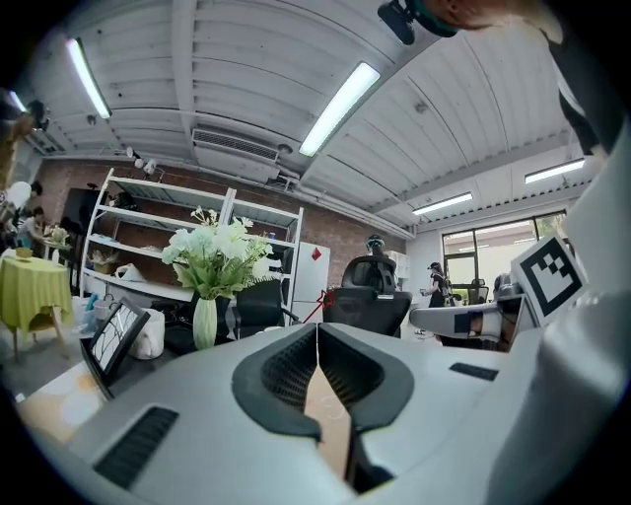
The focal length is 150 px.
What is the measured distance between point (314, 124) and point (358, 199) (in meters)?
2.19

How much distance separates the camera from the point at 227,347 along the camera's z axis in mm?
66

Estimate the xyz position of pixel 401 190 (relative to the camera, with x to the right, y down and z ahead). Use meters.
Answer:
(1.719, -1.236, 2.603)

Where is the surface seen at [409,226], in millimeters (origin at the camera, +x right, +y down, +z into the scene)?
(2916, -817, 4132)

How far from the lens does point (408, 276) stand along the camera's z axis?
3812 mm

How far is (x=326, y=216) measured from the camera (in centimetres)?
307.3

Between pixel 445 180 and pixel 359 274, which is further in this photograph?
pixel 445 180

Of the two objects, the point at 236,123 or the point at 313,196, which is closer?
the point at 236,123

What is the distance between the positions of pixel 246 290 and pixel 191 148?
89.28 inches

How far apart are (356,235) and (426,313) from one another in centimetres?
340.0

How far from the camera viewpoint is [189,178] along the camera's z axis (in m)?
1.90

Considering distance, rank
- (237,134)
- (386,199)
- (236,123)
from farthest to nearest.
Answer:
(386,199)
(237,134)
(236,123)

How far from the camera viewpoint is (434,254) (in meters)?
3.53

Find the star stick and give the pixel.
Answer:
(326,299)

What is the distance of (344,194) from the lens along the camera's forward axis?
3.07m

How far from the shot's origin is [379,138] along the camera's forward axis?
5.256 ft

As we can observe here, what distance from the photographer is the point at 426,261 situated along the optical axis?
3.68 metres

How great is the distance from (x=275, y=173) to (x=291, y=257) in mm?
1368
